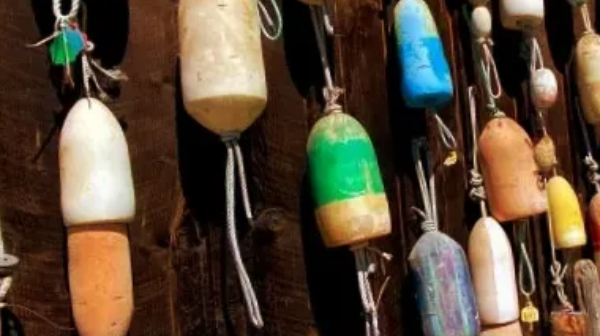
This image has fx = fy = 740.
(1) camera to the white rope at pixel x=232, y=224 distance pls
Options: 0.63 metres | 0.94 metres | 2.12 metres | 1.41 metres
Solution: 1.41 metres
(2) Distance of the spot at pixel x=166, y=133 from the lens?
Options: 1.44 metres | 2.94 metres
Solution: 1.44 metres
(3) i need the depth for the spot at pixel x=234, y=60
Options: 1.33 metres | 8.08 metres | 2.42 metres | 4.42 metres
Solution: 1.33 metres
(4) camera to the spot at pixel x=340, y=229 distance pls
Options: 2.72 metres | 1.44 metres | 0.76 metres
Solution: 1.44 metres
